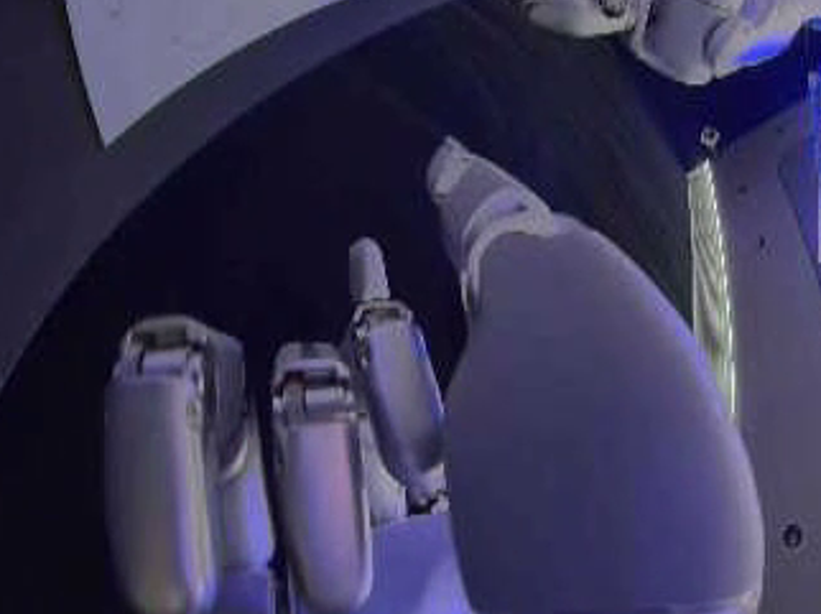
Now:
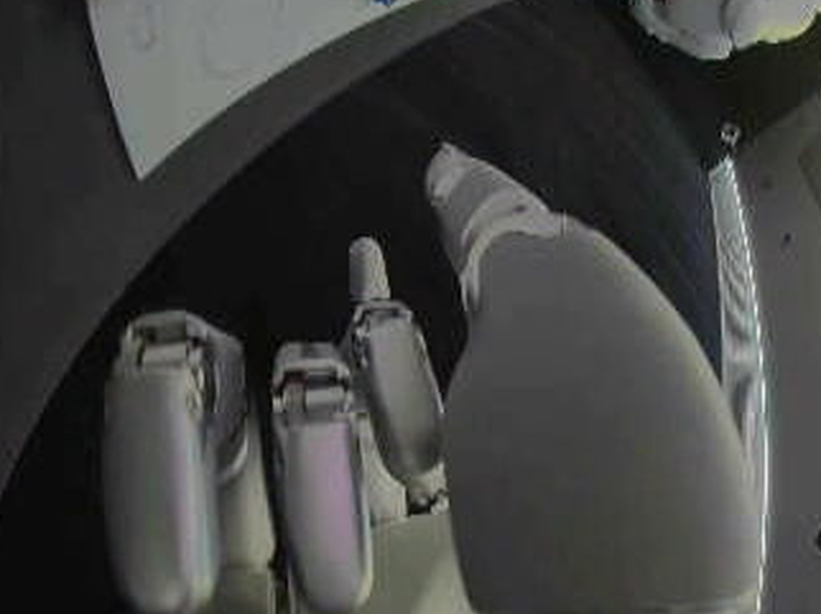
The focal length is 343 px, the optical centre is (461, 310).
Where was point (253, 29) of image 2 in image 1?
[221, 1]
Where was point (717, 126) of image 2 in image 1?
[697, 129]
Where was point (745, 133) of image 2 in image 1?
[724, 137]
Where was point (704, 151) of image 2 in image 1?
[683, 153]
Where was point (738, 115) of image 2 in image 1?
[717, 119]
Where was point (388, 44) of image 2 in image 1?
[363, 24]
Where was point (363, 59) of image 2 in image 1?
[336, 38]
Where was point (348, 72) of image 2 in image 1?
[320, 49]
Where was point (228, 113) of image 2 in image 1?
[195, 84]
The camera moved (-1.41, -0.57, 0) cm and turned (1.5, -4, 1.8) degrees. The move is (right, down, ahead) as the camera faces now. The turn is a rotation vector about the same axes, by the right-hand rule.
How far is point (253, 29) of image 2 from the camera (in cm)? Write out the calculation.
In image 1: (221, 1)
Lens distortion: too large to triangulate
Estimated depth ≈ 16.9 cm
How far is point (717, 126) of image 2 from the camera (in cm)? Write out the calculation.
In image 1: (697, 129)
Lens distortion: too large to triangulate
Estimated depth ≈ 225.7 cm
